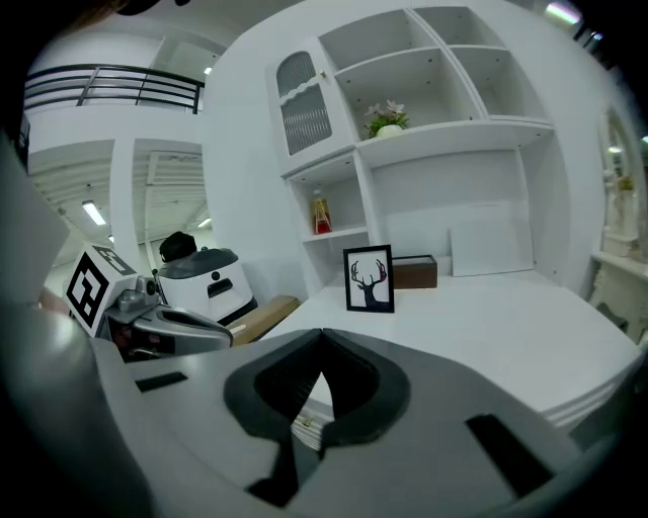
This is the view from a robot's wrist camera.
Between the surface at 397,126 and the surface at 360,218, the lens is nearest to the surface at 397,126.
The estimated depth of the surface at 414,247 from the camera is 61.5 cm.
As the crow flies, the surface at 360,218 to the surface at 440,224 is 34.9 cm.
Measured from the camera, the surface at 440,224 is 54.1 cm away.
